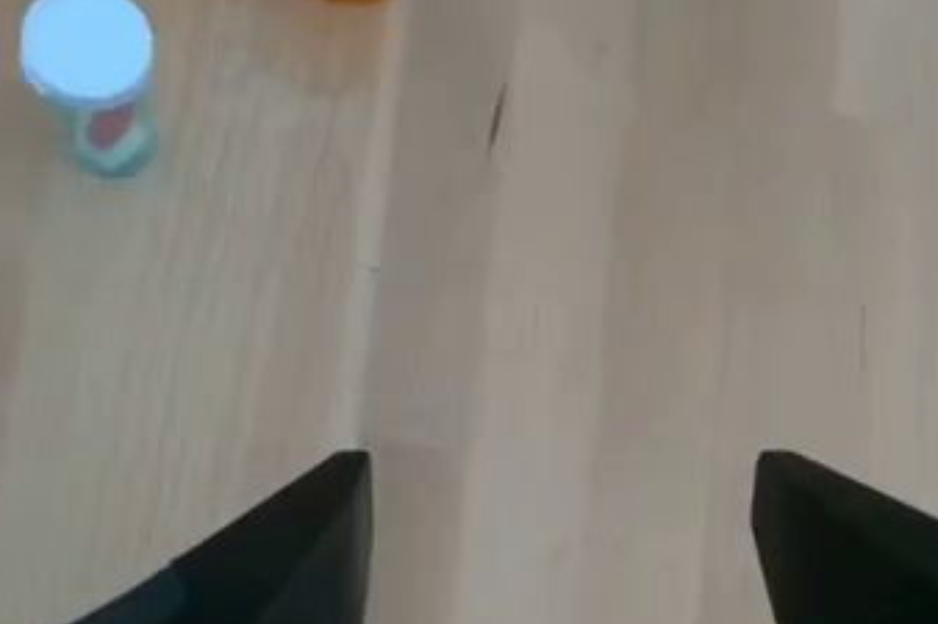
- Reading the photo left to right like a line of English text, do you come to the white cap at (84, 31) after or before the photo's centre?
- before
- Swinging the camera left or right would put the white cap at (84, 31) closer to the centre of view. Which is it?
- left
